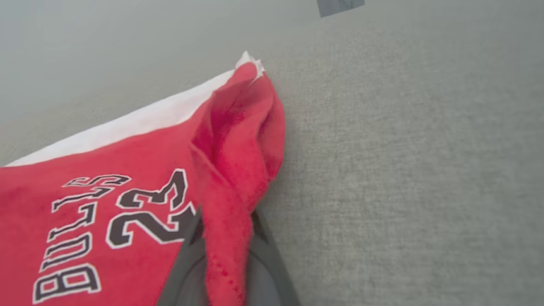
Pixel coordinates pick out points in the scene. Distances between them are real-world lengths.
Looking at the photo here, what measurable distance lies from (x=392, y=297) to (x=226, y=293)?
0.049 m

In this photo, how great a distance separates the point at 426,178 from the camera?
114mm

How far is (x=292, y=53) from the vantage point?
221 mm

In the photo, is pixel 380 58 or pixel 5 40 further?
pixel 5 40

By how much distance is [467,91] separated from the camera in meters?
0.140

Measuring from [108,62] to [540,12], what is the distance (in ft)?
2.252

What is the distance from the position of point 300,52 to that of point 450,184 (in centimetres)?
14.0

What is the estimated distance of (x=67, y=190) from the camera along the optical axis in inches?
5.13

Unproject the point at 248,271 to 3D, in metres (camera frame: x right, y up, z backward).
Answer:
(-0.005, -0.028, -0.072)

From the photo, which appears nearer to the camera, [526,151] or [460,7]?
[526,151]

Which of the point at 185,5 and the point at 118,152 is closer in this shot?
the point at 118,152

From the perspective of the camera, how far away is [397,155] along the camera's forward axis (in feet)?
0.410

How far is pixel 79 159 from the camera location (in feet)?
0.502

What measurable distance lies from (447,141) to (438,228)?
38 mm

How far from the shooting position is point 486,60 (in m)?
0.151

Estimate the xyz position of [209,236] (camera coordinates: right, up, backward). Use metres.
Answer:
(-0.016, -0.022, -0.078)

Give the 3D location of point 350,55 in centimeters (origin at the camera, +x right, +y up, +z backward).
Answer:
(4.5, 5.7, -19.2)

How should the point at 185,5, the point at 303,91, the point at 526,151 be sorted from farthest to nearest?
the point at 185,5, the point at 303,91, the point at 526,151

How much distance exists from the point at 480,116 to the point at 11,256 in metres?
0.193

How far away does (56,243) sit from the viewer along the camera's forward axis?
10.9 centimetres

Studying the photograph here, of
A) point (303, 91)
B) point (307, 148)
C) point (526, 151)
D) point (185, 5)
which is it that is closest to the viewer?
point (526, 151)

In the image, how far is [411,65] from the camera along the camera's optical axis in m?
0.165

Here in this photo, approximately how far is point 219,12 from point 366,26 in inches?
16.12
